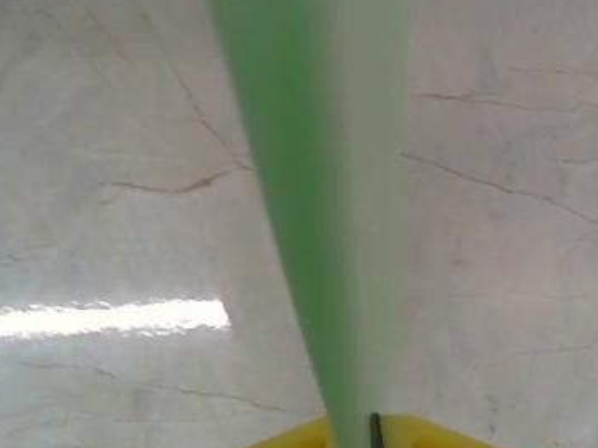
1. If you stretched a string from the paper plane @ [292, 128] straight to the spot at [256, 162], how long would it be?
I'd say 1.7 cm.
2. How far is the paper plane @ [292, 128] from me, looking through this camera?
Roughly 17.9 cm from the viewpoint.
3. I'm trying to figure out how much farther back the spot at [485, 298] is than the spot at [256, 162]. Any idea?
That's about 3.1 cm.
4. What's the z-distance of the spot at [590, 182] from the camera?
I'd estimate 19.2 cm.
5. distance from camera to the spot at [332, 309]?
About 19.6 cm from the camera.
6. the depth at the spot at [293, 7]?
Its depth is about 16.4 cm.
7. Would the spot at [519, 85] be more than 30 cm from the camera in this shot?
Nope
8. What's the depth to the spot at [48, 123]?
It's roughly 15.2 cm from the lens.
